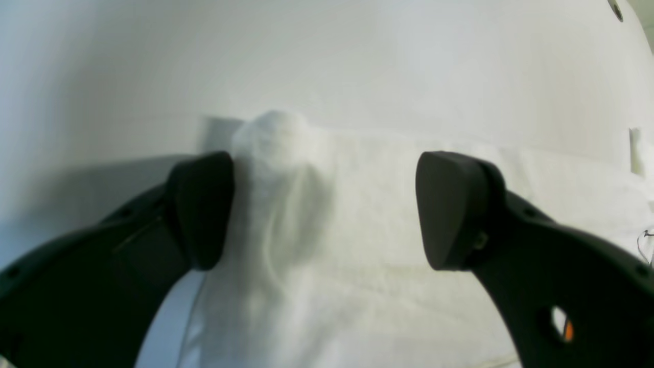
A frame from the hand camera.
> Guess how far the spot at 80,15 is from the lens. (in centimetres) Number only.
10.7
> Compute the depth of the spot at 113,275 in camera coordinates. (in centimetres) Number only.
5.9
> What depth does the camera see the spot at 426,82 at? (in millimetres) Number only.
188
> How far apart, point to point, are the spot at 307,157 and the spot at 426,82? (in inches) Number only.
4.2
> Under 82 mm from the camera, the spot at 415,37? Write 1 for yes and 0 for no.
0
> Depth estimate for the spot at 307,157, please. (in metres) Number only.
0.139
